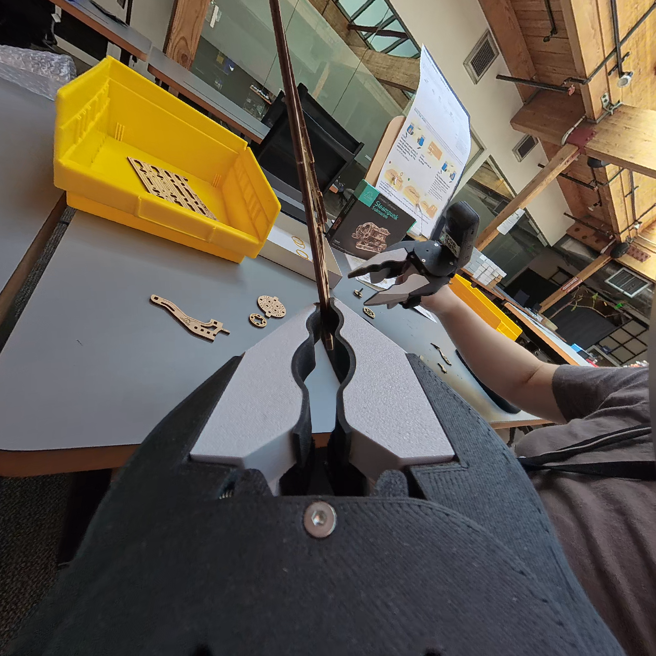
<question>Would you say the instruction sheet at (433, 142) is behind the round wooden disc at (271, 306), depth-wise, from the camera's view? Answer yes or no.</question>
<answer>Yes</answer>
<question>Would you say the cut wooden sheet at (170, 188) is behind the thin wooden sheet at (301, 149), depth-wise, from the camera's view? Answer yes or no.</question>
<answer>Yes</answer>
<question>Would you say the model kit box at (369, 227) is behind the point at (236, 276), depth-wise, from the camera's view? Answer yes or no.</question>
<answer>Yes</answer>
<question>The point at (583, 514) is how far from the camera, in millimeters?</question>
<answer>277 mm.</answer>
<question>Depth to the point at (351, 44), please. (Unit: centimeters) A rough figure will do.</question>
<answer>Around 397 cm.</answer>
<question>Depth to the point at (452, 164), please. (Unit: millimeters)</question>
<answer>Depth: 851 mm.</answer>
